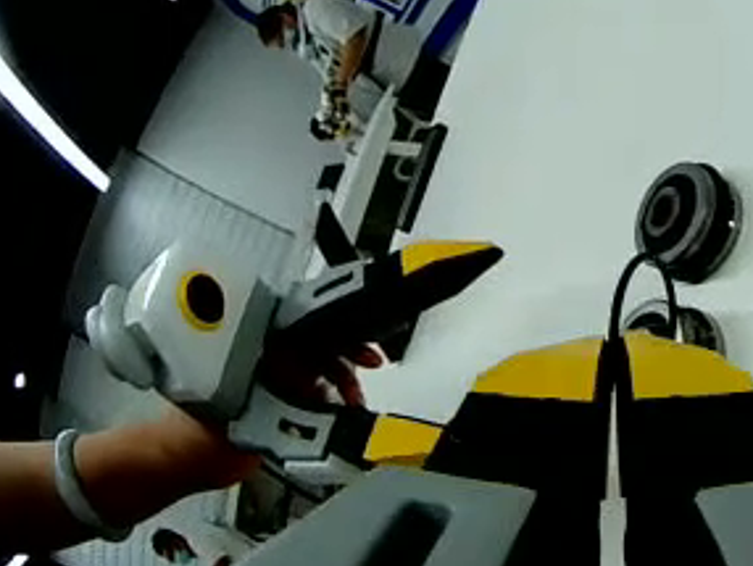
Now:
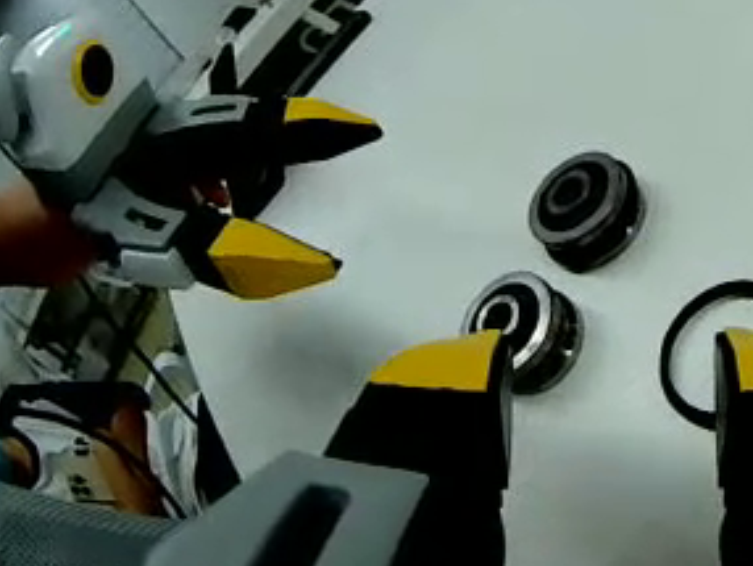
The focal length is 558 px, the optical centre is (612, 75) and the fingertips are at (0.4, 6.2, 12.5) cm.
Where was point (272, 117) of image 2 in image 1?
[390, 274]
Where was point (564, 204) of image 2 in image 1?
[663, 223]
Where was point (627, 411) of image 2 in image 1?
out of view
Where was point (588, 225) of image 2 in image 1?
[690, 234]
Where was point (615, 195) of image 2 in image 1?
[706, 196]
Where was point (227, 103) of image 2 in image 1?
[344, 274]
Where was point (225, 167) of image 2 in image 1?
[364, 332]
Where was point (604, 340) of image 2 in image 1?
[744, 335]
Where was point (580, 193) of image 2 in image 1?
[673, 208]
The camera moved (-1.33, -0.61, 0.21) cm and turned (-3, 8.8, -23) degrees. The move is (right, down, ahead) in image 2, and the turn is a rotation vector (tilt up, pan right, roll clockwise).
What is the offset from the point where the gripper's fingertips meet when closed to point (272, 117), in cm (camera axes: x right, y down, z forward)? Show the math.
In image 1: (390, 274)
Lens distortion: too large to triangulate
Estimated depth ~ 22.4 cm
Right of the camera ~ -15.8 cm
Down from the camera ~ 1.9 cm
Offset = (right, down, depth) - fingertips = (-15.8, 1.9, 22.4) - (0.4, 6.2, 12.5) = (-16.2, -4.3, 9.9) cm
Would the fingertips close on that exact spot? no
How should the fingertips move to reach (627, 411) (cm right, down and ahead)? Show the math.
In image 1: out of view, so can't triangulate
Estimated depth ~ 14.6 cm
Right of the camera ~ 0.5 cm
Down from the camera ~ 10.1 cm
Offset = (right, down, depth) - fingertips = (0.5, 10.1, 14.6) - (0.4, 6.2, 12.5) = (0.1, 3.9, 2.1) cm
Would the fingertips close on that exact spot? no
